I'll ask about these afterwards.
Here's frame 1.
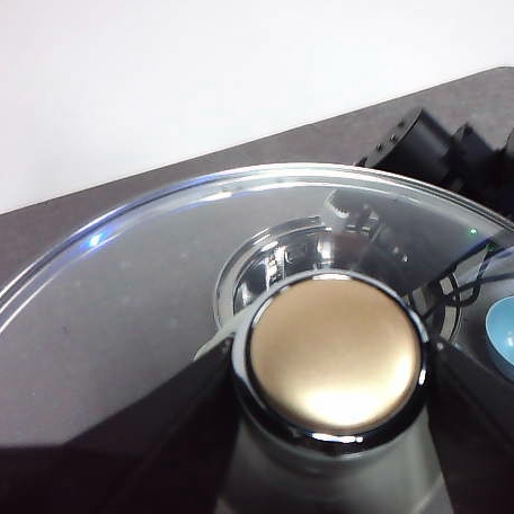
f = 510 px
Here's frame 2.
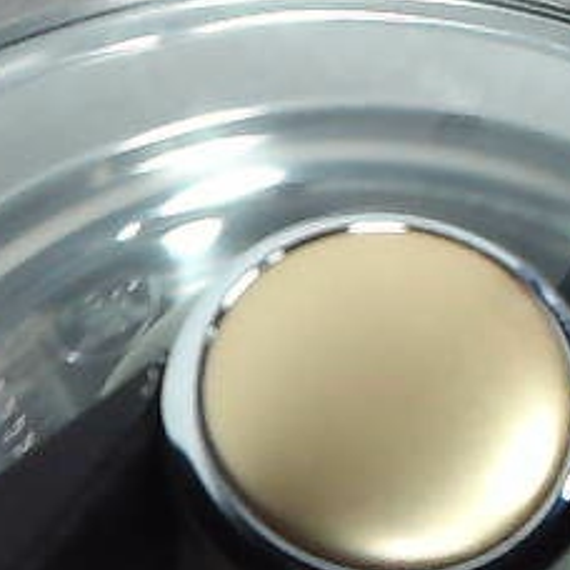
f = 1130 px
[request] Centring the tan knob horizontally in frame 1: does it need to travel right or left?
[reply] Left.
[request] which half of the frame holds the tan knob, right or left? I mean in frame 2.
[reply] Right.
